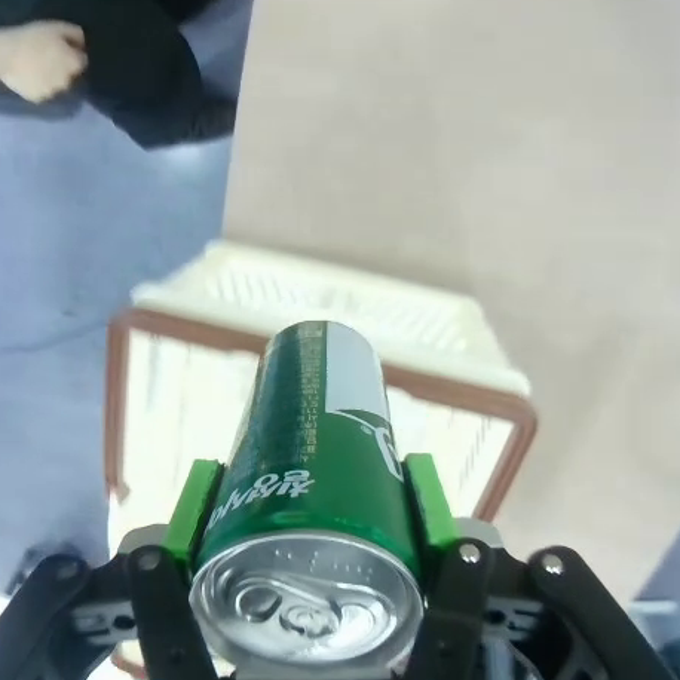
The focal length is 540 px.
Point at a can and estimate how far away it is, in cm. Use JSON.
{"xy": [308, 557], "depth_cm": 9.8}
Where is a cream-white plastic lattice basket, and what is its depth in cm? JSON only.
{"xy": [189, 342], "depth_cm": 29.7}
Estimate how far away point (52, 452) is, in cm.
178.3
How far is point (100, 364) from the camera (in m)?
1.611
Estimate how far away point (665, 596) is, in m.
1.567
